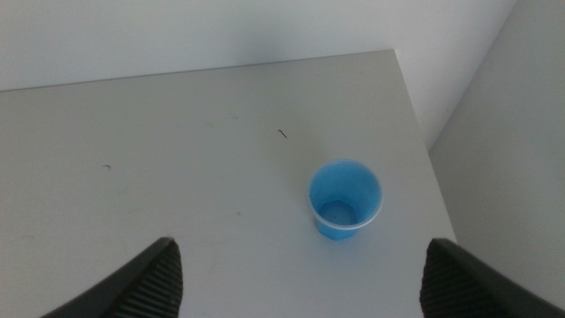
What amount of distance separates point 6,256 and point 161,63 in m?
0.286

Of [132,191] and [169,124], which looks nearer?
[132,191]

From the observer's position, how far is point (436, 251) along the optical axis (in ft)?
0.356

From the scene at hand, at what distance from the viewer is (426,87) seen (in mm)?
660

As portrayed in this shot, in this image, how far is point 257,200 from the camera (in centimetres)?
45.8

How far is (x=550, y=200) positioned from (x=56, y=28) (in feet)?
2.017

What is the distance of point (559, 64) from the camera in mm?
450

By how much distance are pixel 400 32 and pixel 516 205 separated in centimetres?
29.0

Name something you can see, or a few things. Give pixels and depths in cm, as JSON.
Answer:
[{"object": "cup", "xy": [345, 199], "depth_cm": 44.2}]

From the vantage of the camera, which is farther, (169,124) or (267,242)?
(169,124)

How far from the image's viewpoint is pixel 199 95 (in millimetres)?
531

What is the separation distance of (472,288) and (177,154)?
17.20 inches

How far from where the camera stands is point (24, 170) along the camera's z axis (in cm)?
48.4

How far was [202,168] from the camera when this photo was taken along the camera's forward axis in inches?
18.91

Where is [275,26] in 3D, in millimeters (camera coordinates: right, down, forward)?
(-8, -163, 497)

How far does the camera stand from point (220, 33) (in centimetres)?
49.4

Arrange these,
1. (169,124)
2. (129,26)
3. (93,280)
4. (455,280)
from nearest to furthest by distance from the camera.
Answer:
(455,280)
(93,280)
(129,26)
(169,124)

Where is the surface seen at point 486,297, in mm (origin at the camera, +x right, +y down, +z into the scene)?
(43, 30, 85)
